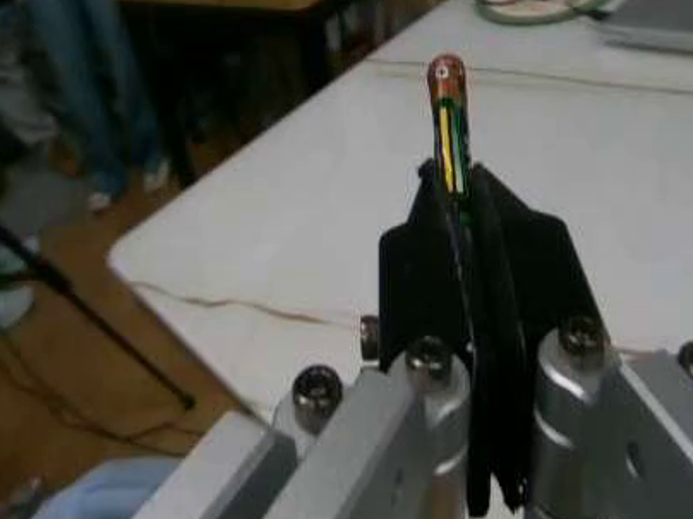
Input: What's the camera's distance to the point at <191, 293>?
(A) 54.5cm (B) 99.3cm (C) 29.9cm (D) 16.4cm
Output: A
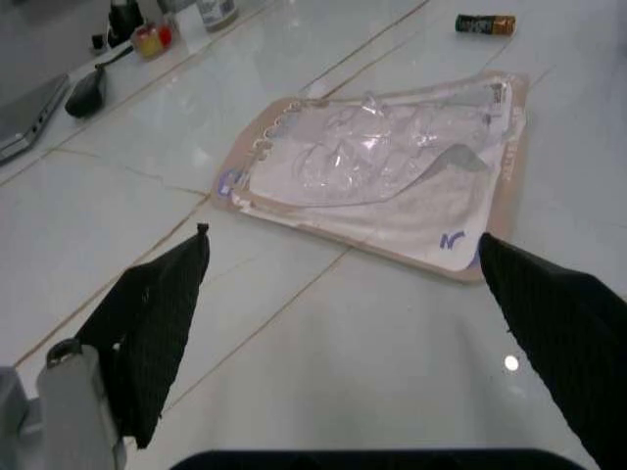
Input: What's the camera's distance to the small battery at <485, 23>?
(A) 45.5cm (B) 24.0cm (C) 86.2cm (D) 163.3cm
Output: B
